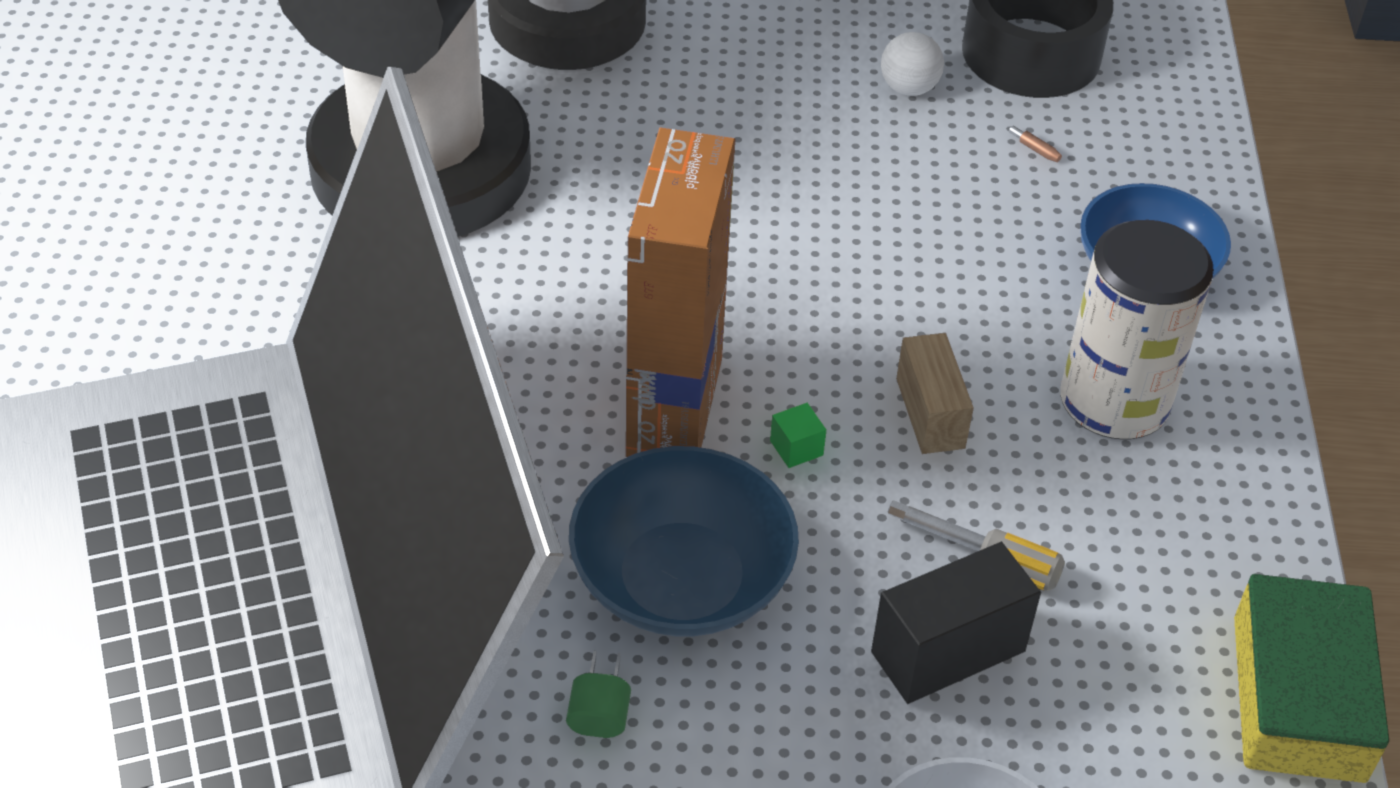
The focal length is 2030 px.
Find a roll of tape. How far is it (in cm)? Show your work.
Location: (1036, 52)
Opposite edges: (962, 49), (1104, 49)
Size in the image = 1104 - 962 = 142 px
Actual size ≈ 9.7 cm
Depth = focal length * actual size / size in the image = 2030 * 9.7 / 142 = 138.7 cm
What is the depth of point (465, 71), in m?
1.240
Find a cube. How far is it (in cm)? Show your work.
Location: (798, 435)
Opposite edges: (788, 409), (807, 460)
Size in the image = sqrt((807 - 788)^2 + (460 - 409)^2) = 54 px
Actual size ≈ 3.1 cm
Depth = focal length * actual size / size in the image = 2030 * 3.1 / 54 = 116.5 cm
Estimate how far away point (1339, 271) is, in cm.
234.6
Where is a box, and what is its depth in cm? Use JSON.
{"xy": [677, 289], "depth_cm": 106.2}
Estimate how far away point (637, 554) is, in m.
1.121
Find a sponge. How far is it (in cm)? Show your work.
Location: (1310, 679)
Opposite edges: (1238, 683), (1380, 673)
Size in the image = sqrt((1380 - 1238)^2 + (683 - 673)^2) = 142 px
Actual size ≈ 7.1 cm
Depth = focal length * actual size / size in the image = 2030 * 7.1 / 142 = 101.5 cm
